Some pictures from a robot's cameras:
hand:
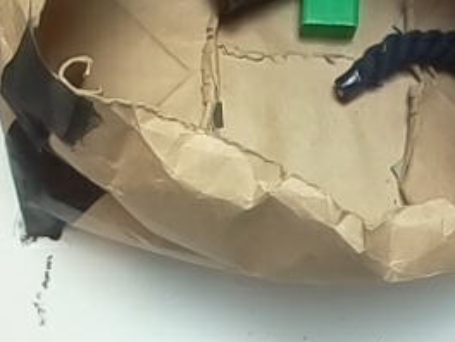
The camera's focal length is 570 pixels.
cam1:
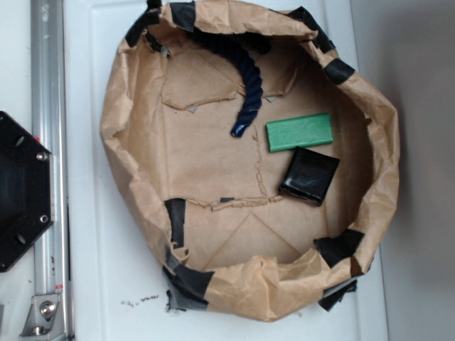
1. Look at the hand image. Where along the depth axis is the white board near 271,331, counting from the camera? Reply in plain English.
It's 11.0 inches away.
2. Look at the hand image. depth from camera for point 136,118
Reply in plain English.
That's 6.9 inches.
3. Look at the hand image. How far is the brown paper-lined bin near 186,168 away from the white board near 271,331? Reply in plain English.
It comes to 5.2 inches.
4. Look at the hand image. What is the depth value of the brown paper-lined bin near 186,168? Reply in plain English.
Depth: 7.0 inches.
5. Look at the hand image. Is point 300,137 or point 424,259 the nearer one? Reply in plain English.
That would be point 424,259.
